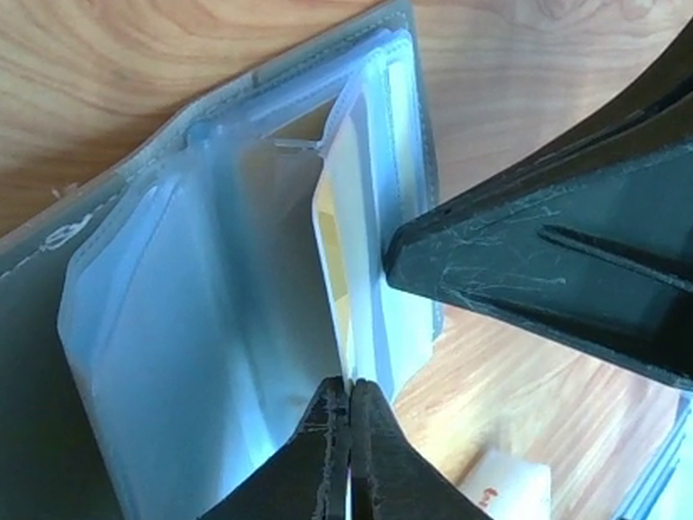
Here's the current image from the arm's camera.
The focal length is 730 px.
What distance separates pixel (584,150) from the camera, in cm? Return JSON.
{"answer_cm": 16.8}
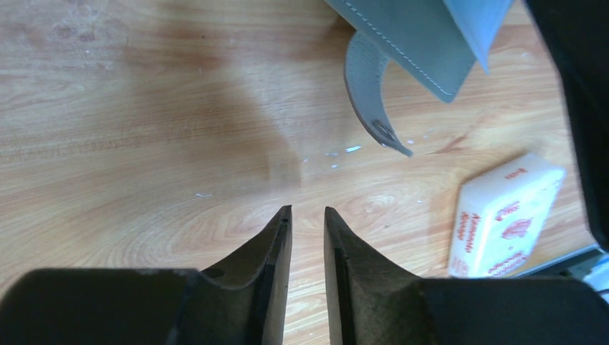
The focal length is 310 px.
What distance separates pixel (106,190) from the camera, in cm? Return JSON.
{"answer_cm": 12.7}
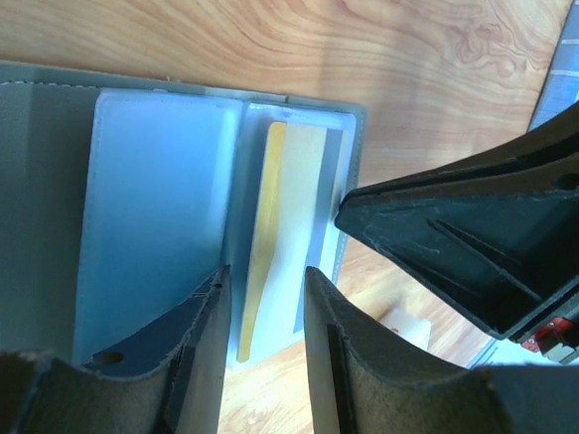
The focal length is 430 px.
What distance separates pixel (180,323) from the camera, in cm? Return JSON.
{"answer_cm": 9.0}
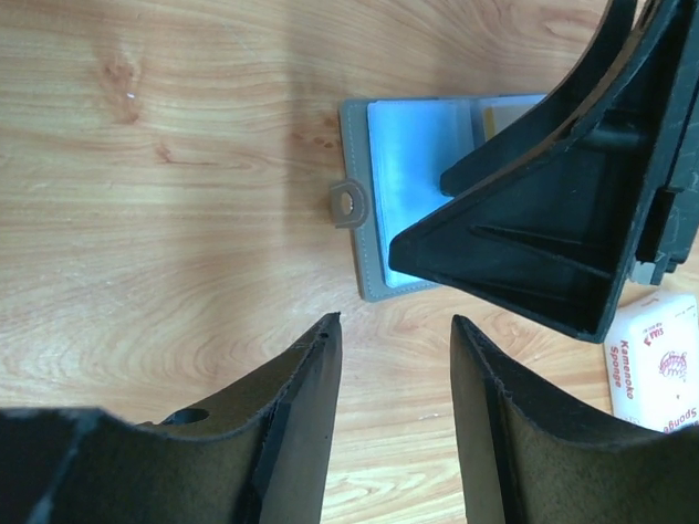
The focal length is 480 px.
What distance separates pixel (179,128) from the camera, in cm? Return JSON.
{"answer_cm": 22.0}
